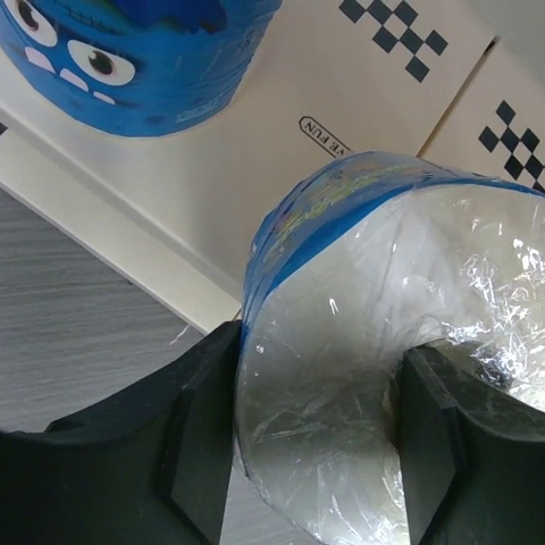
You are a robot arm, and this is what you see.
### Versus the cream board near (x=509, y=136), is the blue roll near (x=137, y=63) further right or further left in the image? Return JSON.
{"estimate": "left"}

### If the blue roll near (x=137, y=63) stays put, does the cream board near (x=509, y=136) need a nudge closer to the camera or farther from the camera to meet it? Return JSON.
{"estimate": "closer"}

